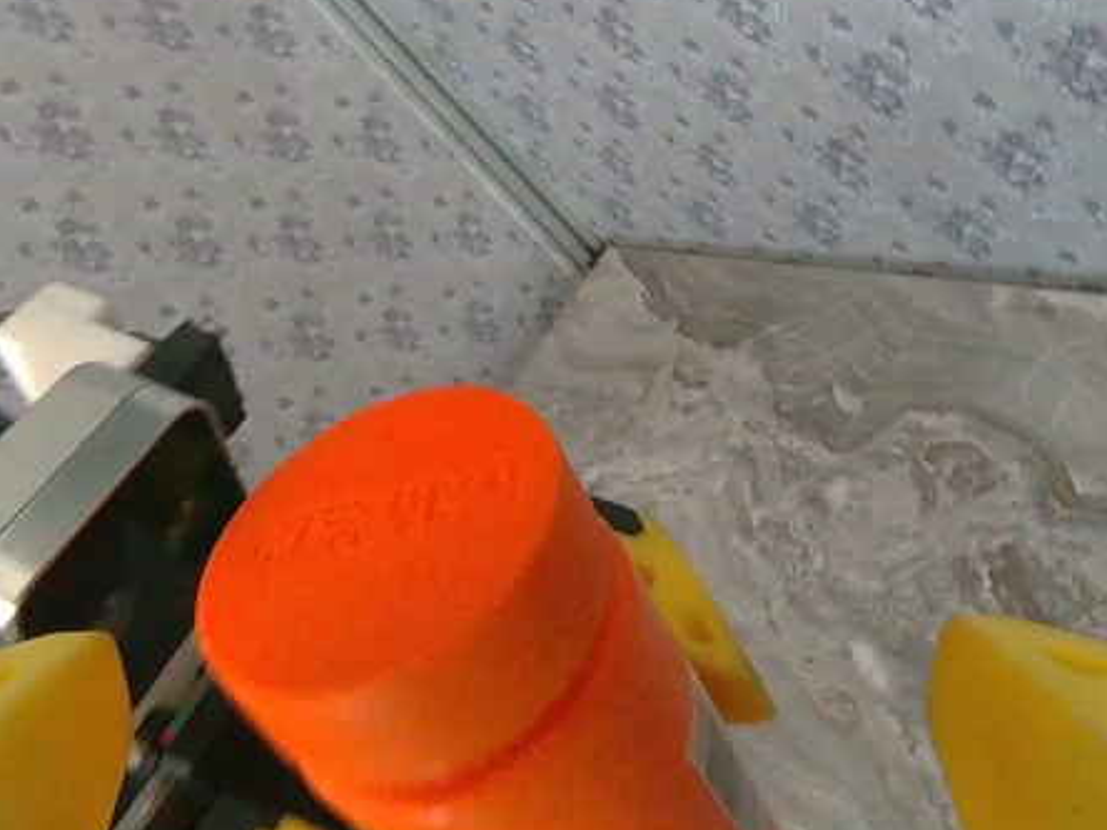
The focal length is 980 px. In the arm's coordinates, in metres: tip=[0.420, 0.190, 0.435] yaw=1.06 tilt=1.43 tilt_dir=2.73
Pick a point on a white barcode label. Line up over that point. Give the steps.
White barcode label: pixel (716, 761)
Going straight down, the gripper lands: below the picture
Offset right in the picture ≈ -0.009 m
Offset up in the picture ≈ 0.021 m
Picture right, in the arm's axes = (cos(yaw), sin(yaw)) = (cos(1.06), sin(1.06)) = (0.489, 0.872)
Picture up, in the arm's axes = (-sin(yaw), cos(yaw)) = (-0.872, 0.489)
Move = offset right × picture right + offset up × picture up = -0.009 × (0.489, 0.872) + 0.021 × (-0.872, 0.489) = (-0.023, 0.002) m
Goal = tip + move = (0.420, 0.190) + (-0.023, 0.002) = (0.397, 0.192) m
Distance to move = √((-0.023)² + 0.002²) = 0.023 m
Lined up before moving (within 0.02 m)? 0.023 ≥ 0.02, so no
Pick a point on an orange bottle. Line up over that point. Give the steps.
Orange bottle: pixel (427, 619)
Going straight down, the gripper lands: below the picture
Offset right in the picture ≈ -0.013 m
Offset up in the picture ≈ 0.010 m
Picture right, in the arm's axes = (cos(yaw), sin(yaw)) = (cos(1.06), sin(1.06)) = (0.489, 0.872)
Picture up, in the arm's axes = (-sin(yaw), cos(yaw)) = (-0.872, 0.489)
Move = offset right × picture right + offset up × picture up = -0.013 × (0.489, 0.872) + 0.010 × (-0.872, 0.489) = (-0.015, -0.006) m
Goal = tip + move = (0.420, 0.190) + (-0.015, -0.006) = (0.405, 0.184) m
Distance to move = √((-0.015)² + (-0.006)²) = 0.016 m
Lined up before moving (within 0.02 m)? 0.016 < 0.02, so yes
